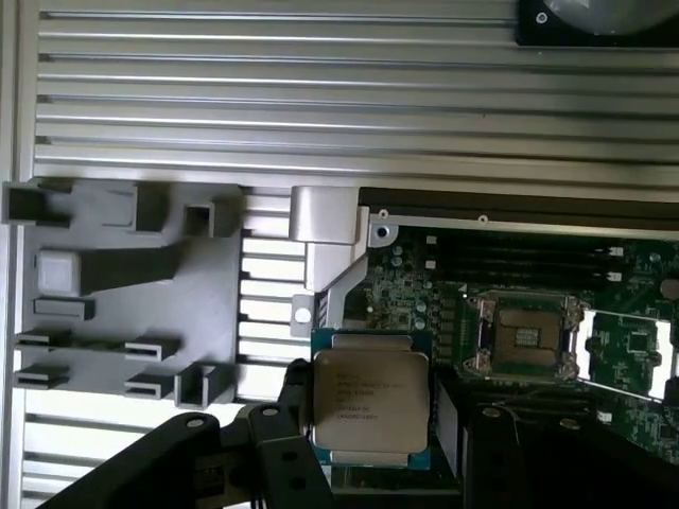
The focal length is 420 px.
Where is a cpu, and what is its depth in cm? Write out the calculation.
Position in the image: (369, 397)
Edges: (371, 466), (372, 330)
Size in pixels = √((372 - 371)² + (466 - 330)²) = 136 px
Real size ≈ 4.5 cm
Depth = focal length · real size / size in pixels = 420 · 4.5 / 136 = 13.9 cm
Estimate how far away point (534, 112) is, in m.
0.373
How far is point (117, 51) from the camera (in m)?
0.392
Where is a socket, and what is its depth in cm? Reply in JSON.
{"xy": [524, 339], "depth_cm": 35.1}
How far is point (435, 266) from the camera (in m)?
0.347
